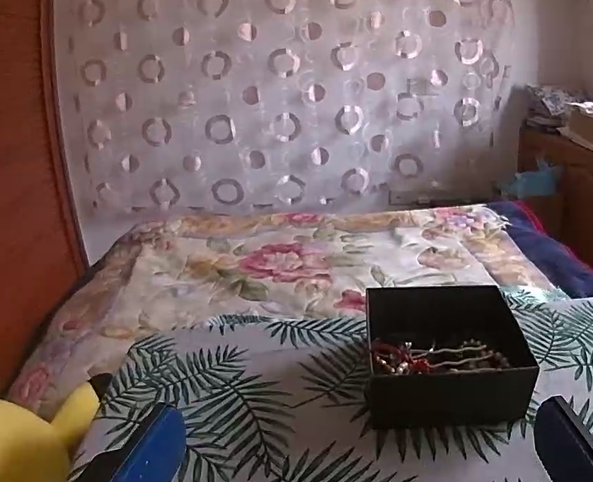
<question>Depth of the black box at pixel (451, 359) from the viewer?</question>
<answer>0.4 m, roughly.</answer>
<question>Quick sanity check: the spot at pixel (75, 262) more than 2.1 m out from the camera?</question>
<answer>no</answer>
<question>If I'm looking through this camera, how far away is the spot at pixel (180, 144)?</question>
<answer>2.1 m.</answer>
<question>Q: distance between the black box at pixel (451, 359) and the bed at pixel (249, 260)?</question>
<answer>Around 1.0 m.</answer>
